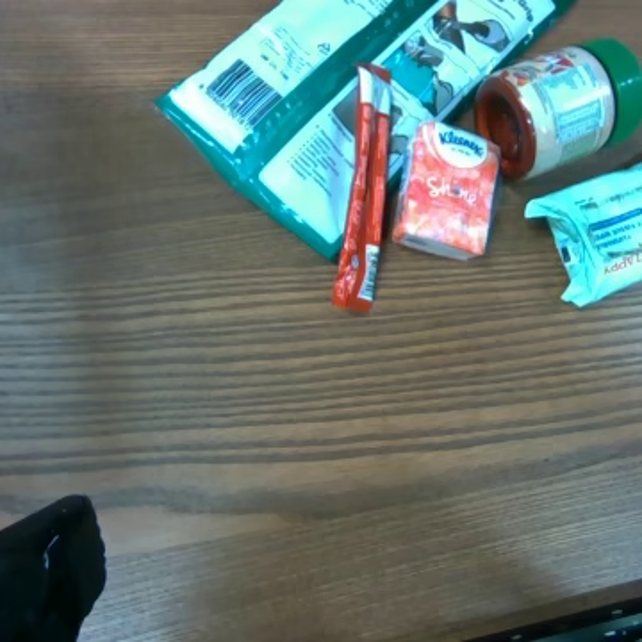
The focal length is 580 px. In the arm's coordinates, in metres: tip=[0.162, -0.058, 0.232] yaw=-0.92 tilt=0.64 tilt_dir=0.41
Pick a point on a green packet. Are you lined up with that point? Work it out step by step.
Green packet: at (261, 107)
Going straight down, the gripper lands at: (306, 446)
Offset right in the image ≈ -0.033 m
Offset up in the image ≈ 0.199 m
Image right, in the arm's axes = (cos(yaw), sin(yaw)) = (cos(-0.92), sin(-0.92)) = (0.606, -0.796)
Image up, in the arm's axes = (-sin(yaw), cos(yaw)) = (0.796, 0.606)
Move = offset right × image right + offset up × image up = -0.033 × (0.606, -0.796) + 0.199 × (0.796, 0.606) = (0.138, 0.147) m
Goal = tip + move = (0.162, -0.058) + (0.138, 0.147) = (0.300, 0.089) m
Distance to move = √(0.138² + 0.147²) = 0.202 m
Lined up (within 0.02 m)? 0.202 ≥ 0.02, so no
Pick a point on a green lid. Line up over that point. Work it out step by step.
Green lid: at (614, 54)
Going straight down, the gripper lands at: (306, 446)
Offset right in the image ≈ 0.171 m
Offset up in the image ≈ 0.229 m
Image right, in the arm's axes = (cos(yaw), sin(yaw)) = (cos(-0.92), sin(-0.92)) = (0.606, -0.796)
Image up, in the arm's axes = (-sin(yaw), cos(yaw)) = (0.796, 0.606)
Move = offset right × image right + offset up × image up = 0.171 × (0.606, -0.796) + 0.229 × (0.796, 0.606) = (0.286, 0.003) m
Goal = tip + move = (0.162, -0.058) + (0.286, 0.003) = (0.448, -0.055) m
Distance to move = √(0.286² + 0.003²) = 0.286 m
Lined up to begin with (within 0.02 m)? 0.286 ≥ 0.02, so no
